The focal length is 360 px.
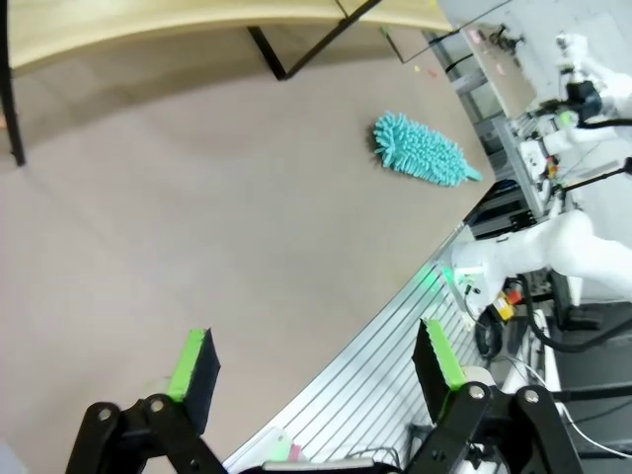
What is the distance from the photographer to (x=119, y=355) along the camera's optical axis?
0.32m

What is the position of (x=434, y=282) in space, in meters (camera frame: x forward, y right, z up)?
(0.893, 0.307, -0.106)

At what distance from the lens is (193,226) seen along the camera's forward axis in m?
0.40

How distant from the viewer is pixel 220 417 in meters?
0.37

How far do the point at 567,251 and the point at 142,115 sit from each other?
851mm

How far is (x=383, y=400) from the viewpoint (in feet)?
2.32

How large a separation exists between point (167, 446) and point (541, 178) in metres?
2.31

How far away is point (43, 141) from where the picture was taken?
302 mm

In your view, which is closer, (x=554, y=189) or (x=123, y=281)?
(x=123, y=281)

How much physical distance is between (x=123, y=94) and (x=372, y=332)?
62.1cm

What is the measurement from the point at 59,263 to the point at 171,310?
133 mm

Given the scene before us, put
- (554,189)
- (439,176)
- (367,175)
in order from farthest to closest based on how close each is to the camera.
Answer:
(554,189) → (439,176) → (367,175)

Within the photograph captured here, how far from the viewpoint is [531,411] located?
0.08m

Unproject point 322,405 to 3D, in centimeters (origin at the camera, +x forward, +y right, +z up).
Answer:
(61.1, 1.2, -29.9)

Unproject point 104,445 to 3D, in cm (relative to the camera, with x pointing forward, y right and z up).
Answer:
(7.2, -5.6, -5.4)

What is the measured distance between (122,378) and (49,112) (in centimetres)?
30.7

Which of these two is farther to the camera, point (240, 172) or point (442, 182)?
point (442, 182)

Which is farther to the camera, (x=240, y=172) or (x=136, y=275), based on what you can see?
(x=240, y=172)

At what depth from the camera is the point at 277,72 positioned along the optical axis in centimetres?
52.4

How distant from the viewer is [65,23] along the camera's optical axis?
19.1cm

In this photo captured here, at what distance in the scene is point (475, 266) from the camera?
0.92 m

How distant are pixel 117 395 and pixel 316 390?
15.10 inches

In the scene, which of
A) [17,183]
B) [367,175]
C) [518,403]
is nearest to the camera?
[518,403]
